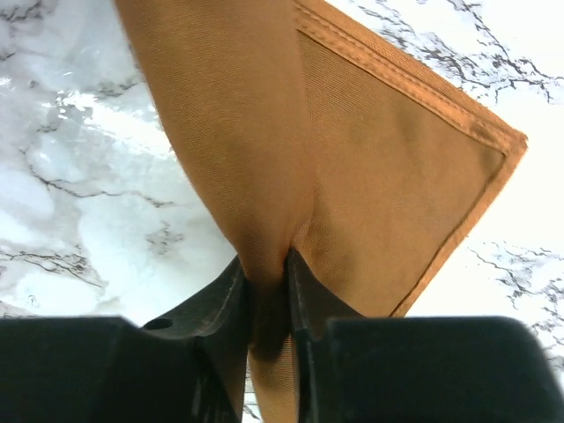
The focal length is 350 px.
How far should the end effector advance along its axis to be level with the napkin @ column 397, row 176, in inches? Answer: 1.1 inches
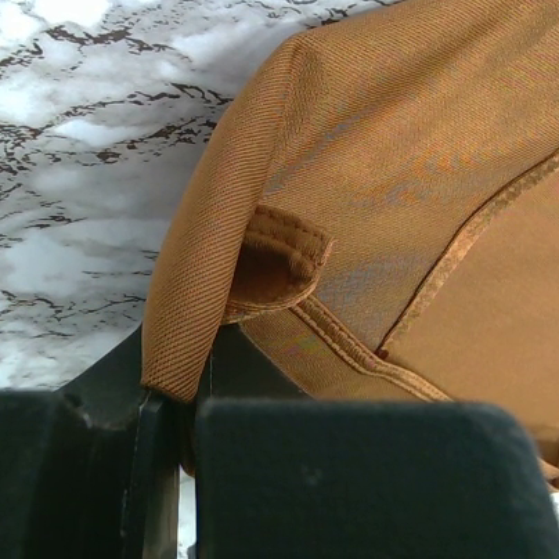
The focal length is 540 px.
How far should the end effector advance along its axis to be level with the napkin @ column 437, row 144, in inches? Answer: 1.3 inches
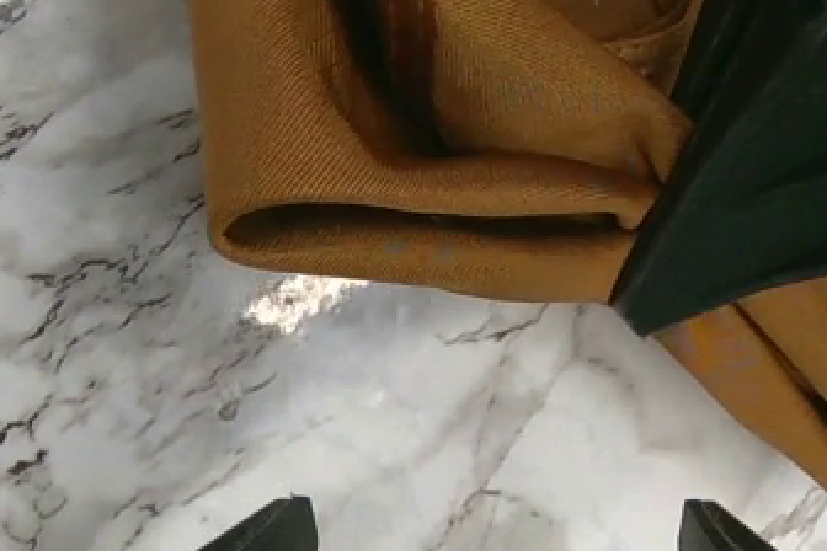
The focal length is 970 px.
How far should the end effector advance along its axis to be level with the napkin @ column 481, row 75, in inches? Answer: 2.2 inches
